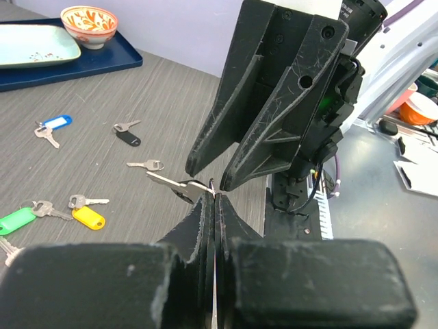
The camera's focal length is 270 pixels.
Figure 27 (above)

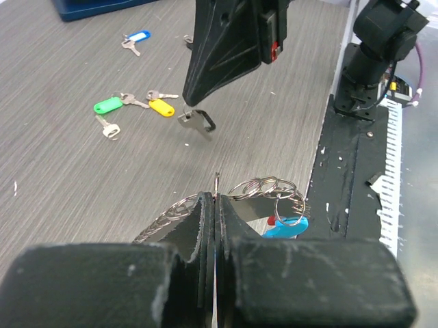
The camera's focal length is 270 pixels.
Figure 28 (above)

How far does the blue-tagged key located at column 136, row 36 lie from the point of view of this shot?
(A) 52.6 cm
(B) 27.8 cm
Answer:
(A) 52.6 cm
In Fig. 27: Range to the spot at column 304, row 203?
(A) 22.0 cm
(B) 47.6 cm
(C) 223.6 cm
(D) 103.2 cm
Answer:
(B) 47.6 cm
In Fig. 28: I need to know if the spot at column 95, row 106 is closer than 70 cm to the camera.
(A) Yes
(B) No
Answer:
(A) Yes
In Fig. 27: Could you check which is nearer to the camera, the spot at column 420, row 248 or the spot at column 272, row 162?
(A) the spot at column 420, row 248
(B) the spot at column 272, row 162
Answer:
(B) the spot at column 272, row 162
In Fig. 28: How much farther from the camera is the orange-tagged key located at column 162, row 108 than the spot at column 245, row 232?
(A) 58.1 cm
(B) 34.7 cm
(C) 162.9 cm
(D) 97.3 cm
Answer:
(B) 34.7 cm
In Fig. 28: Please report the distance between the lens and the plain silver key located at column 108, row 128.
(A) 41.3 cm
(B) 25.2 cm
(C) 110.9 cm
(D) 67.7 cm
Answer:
(A) 41.3 cm
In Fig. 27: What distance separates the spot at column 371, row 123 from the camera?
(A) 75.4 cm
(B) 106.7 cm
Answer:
(A) 75.4 cm
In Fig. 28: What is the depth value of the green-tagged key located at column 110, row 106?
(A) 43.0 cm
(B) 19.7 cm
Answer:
(A) 43.0 cm
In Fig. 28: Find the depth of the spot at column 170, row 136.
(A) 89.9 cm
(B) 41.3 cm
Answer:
(B) 41.3 cm
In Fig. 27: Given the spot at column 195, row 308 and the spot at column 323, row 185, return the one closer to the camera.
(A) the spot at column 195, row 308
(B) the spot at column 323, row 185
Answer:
(A) the spot at column 195, row 308
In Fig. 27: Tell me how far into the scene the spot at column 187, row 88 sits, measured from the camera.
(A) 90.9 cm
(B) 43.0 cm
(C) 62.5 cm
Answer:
(C) 62.5 cm
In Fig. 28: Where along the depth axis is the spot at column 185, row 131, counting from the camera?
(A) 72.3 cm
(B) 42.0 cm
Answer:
(B) 42.0 cm
